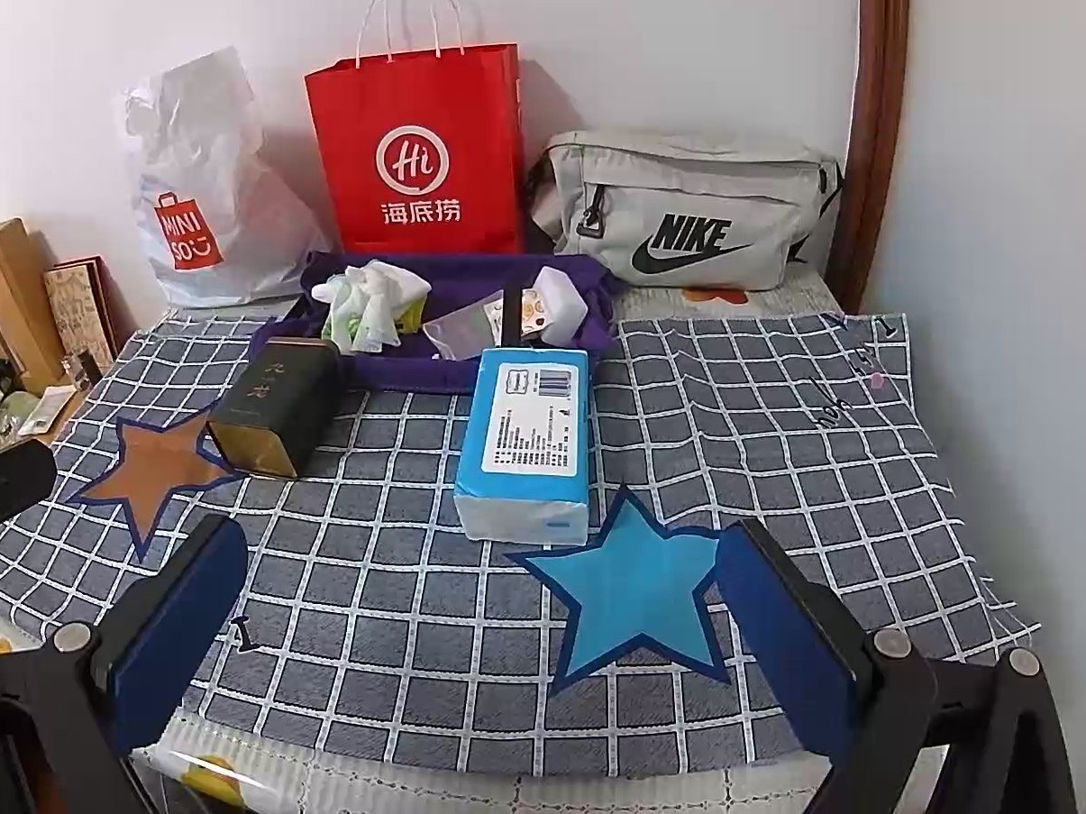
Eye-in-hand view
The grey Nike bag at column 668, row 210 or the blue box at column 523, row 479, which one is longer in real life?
the grey Nike bag

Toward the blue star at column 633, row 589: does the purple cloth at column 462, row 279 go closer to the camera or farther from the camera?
closer

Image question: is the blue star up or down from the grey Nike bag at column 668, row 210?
down

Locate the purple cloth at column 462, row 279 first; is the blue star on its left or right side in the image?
right

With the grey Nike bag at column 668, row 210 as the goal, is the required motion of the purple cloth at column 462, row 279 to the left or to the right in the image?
right

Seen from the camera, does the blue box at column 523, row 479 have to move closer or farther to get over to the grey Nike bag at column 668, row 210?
farther

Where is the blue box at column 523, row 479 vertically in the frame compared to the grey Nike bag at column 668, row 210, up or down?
down

